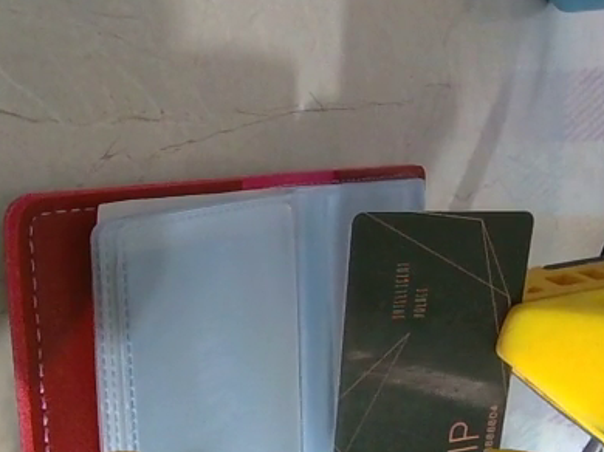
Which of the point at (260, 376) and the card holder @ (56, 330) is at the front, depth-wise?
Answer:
card holder @ (56, 330)
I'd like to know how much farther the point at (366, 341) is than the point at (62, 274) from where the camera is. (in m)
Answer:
0.047
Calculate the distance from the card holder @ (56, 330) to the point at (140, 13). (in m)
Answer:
0.064
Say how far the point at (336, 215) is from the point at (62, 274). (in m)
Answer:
0.084
